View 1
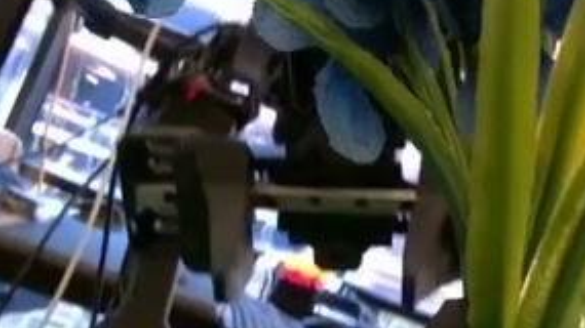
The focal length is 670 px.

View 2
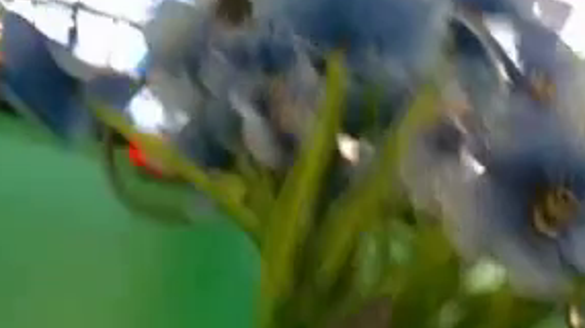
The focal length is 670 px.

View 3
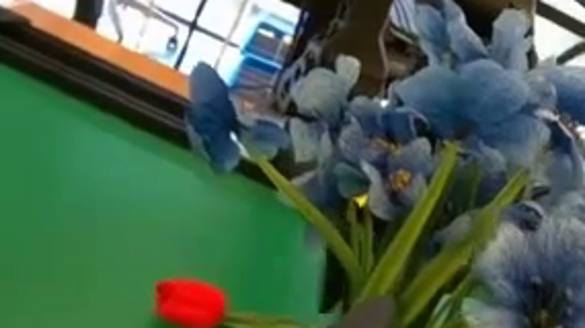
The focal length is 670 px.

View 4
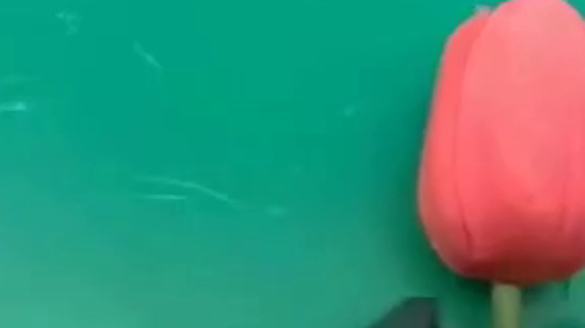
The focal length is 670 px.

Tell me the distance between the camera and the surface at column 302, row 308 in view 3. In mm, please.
The depth is 567 millimeters.
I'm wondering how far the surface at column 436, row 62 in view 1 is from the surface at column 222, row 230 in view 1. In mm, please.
About 170 millimeters, straight-line.
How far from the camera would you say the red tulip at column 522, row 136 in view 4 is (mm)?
Somewhere near 87 millimeters.
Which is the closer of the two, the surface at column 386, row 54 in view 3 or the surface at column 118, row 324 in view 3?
The surface at column 118, row 324 in view 3 is closest.
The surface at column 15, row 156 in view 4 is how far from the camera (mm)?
I'd say 114 millimeters.
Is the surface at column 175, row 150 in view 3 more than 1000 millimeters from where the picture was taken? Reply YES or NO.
NO
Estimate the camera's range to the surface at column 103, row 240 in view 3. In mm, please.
Close to 558 millimeters.
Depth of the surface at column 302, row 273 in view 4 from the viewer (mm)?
That's 105 millimeters.
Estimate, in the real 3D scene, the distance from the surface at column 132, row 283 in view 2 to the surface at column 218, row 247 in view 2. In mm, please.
I'd say 89 millimeters.
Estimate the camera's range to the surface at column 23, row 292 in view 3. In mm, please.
Approximately 479 millimeters.
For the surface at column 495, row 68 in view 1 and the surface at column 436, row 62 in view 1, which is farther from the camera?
It would be the surface at column 436, row 62 in view 1.
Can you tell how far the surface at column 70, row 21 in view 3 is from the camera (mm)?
852 millimeters or so.
